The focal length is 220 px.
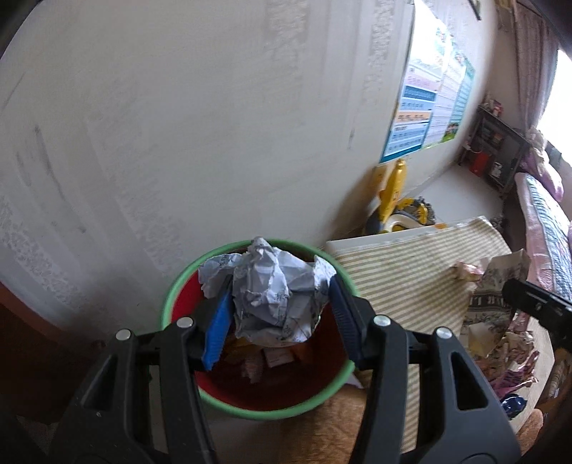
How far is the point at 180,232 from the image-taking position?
1.251ft

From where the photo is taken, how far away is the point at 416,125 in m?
0.684

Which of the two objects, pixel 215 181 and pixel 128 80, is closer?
pixel 128 80

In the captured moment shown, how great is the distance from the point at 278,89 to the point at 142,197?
27.6 cm

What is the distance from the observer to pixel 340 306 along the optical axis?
0.309ft

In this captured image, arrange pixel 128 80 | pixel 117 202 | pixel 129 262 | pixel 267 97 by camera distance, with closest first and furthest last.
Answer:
pixel 128 80 → pixel 117 202 → pixel 267 97 → pixel 129 262

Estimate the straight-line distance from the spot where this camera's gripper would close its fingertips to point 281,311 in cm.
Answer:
3.1

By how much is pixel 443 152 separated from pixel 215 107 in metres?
1.558

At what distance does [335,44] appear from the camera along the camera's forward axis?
0.962ft

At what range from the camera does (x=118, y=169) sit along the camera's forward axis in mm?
236

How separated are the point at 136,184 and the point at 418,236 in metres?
0.504

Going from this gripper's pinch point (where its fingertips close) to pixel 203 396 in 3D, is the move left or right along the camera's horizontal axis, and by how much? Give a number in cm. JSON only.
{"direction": "left", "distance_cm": 8.1}

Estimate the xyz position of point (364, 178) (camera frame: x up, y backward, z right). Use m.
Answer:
(0.149, -0.680, 0.261)

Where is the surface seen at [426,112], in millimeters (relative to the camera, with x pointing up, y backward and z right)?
(453, -671, 577)

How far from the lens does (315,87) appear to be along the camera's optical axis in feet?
1.132

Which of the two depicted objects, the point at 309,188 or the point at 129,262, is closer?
the point at 129,262

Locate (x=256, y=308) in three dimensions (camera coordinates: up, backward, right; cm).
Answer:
(-4.0, -10.0, -1.4)

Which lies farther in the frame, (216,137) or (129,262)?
(129,262)

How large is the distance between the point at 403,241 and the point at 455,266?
0.120 m

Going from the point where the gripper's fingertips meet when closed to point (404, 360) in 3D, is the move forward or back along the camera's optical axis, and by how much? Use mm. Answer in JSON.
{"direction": "back", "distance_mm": 78}

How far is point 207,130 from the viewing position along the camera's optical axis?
28.9cm

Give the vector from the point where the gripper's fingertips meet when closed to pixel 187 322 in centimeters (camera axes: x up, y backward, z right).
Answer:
(-0.4, 5.6, -3.8)

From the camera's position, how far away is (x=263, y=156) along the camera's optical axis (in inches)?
15.22

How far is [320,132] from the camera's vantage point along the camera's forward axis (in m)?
0.431

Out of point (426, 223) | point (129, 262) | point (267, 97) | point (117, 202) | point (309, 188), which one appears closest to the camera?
point (117, 202)

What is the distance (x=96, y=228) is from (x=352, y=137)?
579 millimetres

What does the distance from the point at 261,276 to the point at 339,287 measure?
3.9 centimetres
